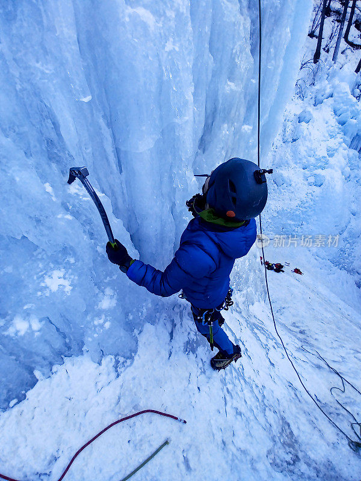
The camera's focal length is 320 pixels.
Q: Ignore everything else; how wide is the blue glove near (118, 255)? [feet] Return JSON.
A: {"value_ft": 0.3}
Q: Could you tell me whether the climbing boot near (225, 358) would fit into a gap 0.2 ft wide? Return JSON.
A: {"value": false}
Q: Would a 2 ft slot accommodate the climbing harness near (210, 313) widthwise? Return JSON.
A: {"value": true}
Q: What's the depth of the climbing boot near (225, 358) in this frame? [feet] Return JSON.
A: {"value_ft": 6.9}
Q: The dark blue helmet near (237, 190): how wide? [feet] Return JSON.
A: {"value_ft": 0.9}
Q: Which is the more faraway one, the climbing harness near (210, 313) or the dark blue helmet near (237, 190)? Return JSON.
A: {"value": "climbing harness"}
